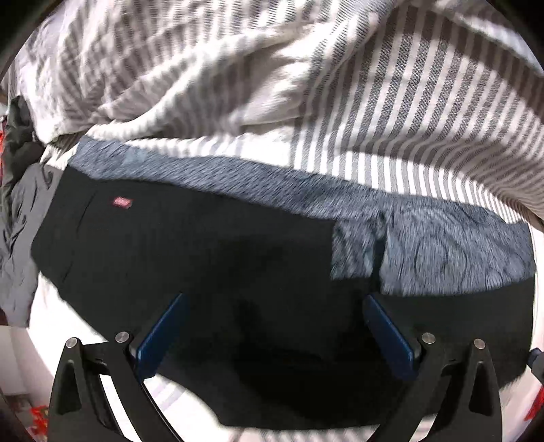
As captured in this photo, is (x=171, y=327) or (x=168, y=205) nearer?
(x=171, y=327)

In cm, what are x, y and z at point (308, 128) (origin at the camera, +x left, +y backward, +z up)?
(-3.4, -18.4, 9.9)

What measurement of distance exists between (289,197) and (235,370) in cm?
12.0

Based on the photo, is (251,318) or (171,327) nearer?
(171,327)

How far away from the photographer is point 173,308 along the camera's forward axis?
87mm

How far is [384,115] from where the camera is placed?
0.452ft

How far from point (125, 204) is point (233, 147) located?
122 millimetres

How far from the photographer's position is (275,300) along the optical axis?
118 millimetres

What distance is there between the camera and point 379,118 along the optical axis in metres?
0.143

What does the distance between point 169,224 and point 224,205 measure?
0.145ft

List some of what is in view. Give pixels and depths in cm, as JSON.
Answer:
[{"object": "blue-grey patterned cloth", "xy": [452, 252], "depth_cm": 11.6}, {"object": "black pants", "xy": [204, 258], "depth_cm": 13.0}, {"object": "rumpled striped duvet", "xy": [306, 85], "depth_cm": 13.4}]

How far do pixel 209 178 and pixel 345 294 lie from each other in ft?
0.414

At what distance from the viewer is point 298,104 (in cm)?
15.6

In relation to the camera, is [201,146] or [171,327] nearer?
[171,327]

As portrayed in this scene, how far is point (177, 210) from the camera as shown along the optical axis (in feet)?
0.482

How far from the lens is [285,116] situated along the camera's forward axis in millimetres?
171

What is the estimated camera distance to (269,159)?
0.649 feet

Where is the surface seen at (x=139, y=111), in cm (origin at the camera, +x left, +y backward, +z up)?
(15.4, -17.5, 13.6)
